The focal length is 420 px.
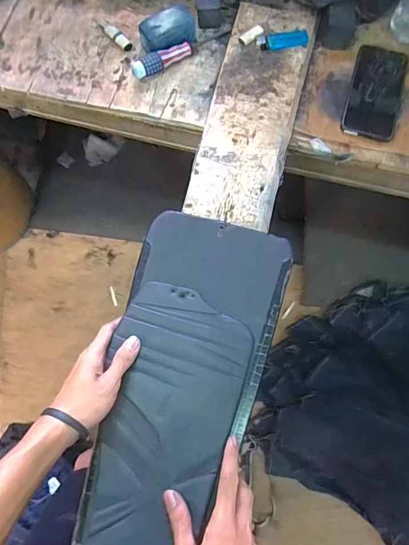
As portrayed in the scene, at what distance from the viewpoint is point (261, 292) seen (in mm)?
533

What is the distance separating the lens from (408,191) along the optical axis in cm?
69.4

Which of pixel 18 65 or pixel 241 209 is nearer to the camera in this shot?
pixel 241 209

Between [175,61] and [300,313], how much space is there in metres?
0.94

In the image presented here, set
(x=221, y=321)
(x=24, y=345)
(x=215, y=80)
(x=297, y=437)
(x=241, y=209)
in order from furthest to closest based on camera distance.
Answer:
(x=24, y=345) → (x=297, y=437) → (x=215, y=80) → (x=241, y=209) → (x=221, y=321)

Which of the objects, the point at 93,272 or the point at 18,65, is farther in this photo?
the point at 93,272

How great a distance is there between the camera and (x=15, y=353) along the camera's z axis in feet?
4.62

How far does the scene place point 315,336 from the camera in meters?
1.34

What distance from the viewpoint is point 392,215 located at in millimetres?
1279

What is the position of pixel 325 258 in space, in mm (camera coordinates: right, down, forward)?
(400, -46, 1374)

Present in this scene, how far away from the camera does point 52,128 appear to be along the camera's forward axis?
4.954 feet

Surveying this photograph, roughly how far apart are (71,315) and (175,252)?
0.99 metres

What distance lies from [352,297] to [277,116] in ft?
2.89

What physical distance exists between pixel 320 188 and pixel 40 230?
3.262 ft

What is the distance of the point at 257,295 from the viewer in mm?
532

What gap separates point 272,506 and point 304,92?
3.843 ft

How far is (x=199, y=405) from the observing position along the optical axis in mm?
487

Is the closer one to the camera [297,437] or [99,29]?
[99,29]

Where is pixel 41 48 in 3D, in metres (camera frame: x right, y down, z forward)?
(-0.272, -0.374, 0.695)

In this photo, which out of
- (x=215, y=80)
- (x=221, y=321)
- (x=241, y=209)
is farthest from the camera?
(x=215, y=80)

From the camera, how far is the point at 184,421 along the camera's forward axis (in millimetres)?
482

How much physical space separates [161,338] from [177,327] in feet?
0.08

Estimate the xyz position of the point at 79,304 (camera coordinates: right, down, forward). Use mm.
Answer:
(-438, 111, 1457)
